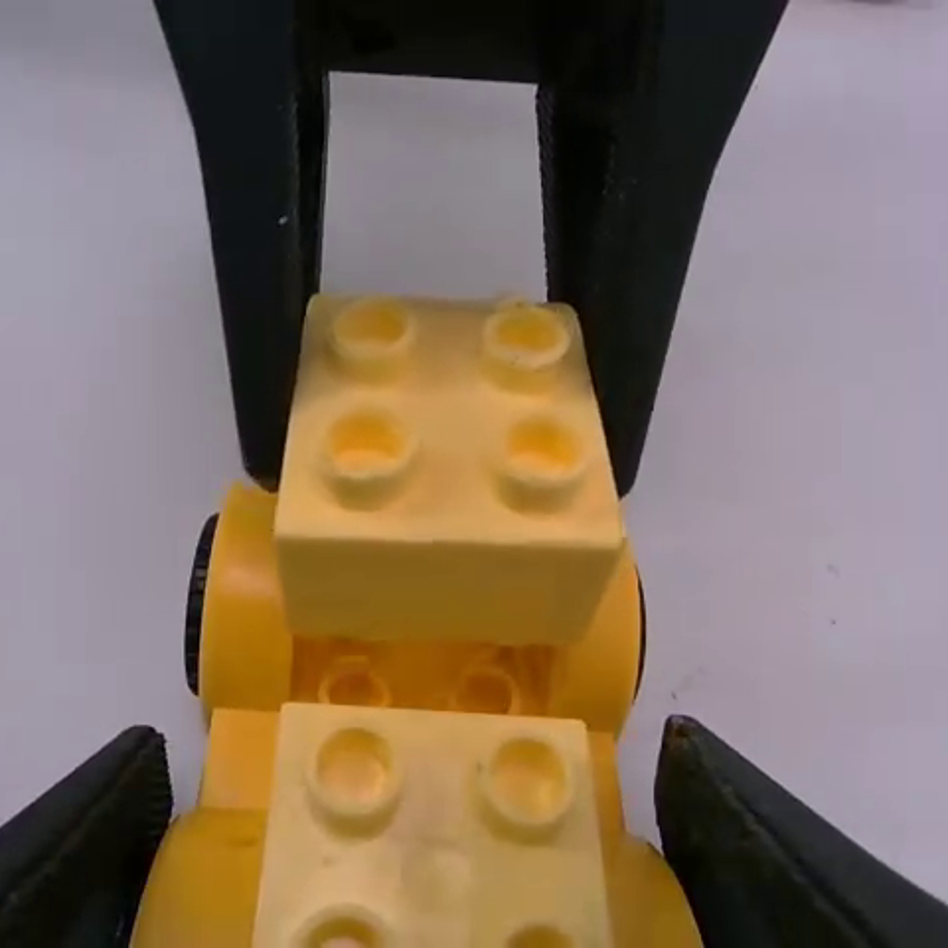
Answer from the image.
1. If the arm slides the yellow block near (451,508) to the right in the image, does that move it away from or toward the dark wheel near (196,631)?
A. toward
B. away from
B
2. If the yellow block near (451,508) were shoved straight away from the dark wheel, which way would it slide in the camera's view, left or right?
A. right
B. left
A
